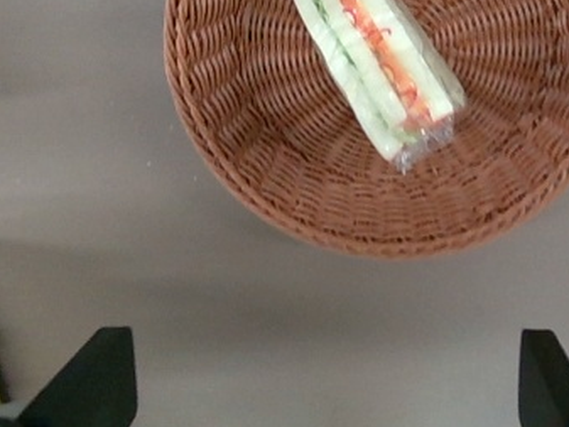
Does the sandwich located at (375, 44) come before or after the image centre in a left-to-right scan?
Options: before | after
after
To centre the sandwich located at (375, 44) in a zoomed-in view, which direction should the image itself be dragged, left or right?
Options: left | right
left
